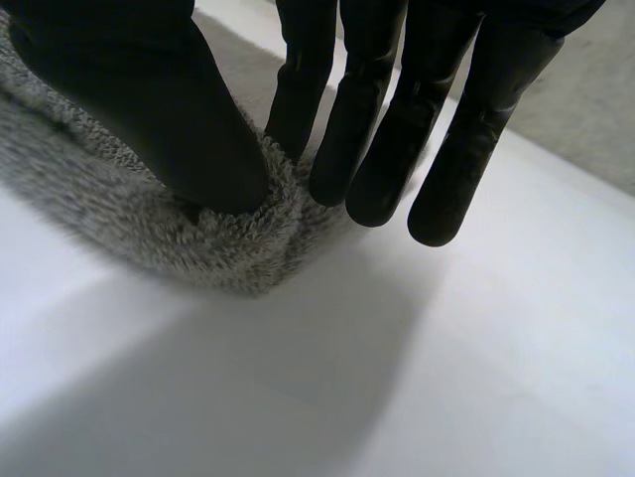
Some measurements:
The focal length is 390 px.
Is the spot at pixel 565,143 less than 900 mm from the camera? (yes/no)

Yes.

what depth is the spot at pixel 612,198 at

Approx. 521 mm.

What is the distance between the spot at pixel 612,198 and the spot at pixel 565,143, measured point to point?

Approx. 105 mm.

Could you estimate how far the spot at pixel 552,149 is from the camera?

Approx. 583 mm.

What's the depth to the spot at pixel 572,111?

Approx. 555 mm.

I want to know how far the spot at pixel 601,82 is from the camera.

Approx. 528 mm.

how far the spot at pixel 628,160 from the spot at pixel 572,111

Approx. 100 mm.

